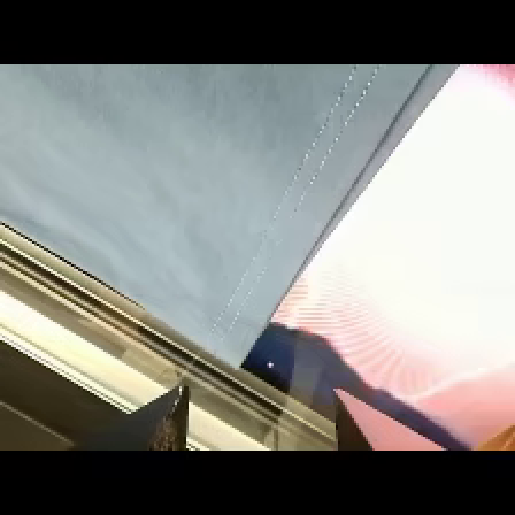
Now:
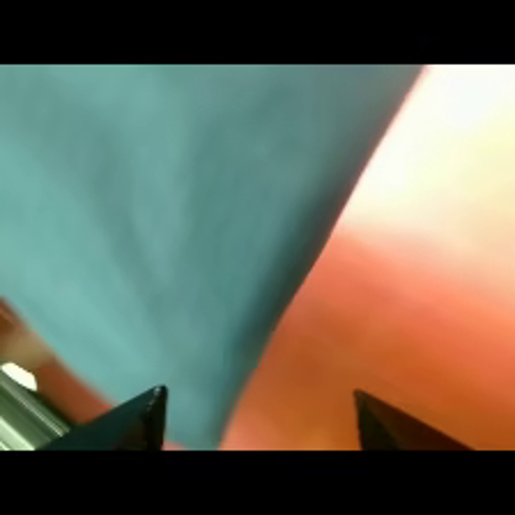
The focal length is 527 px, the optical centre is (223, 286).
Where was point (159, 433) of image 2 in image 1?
on the gripper
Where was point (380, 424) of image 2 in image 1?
on the gripper
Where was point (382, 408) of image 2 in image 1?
on the gripper
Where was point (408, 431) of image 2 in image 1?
on the gripper
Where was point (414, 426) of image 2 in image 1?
on the gripper
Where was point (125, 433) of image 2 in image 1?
on the gripper
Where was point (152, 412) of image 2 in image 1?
on the gripper
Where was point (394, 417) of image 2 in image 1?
on the gripper
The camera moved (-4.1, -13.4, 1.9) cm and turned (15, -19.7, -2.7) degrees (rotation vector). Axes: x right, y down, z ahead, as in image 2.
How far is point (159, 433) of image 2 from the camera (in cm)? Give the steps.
In image 1: it moves with the camera, so can't triangulate
Depth by eye ≈ 18.7 cm
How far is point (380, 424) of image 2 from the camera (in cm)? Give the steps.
In image 1: it moves with the camera, so can't triangulate
Depth by eye ≈ 16.0 cm
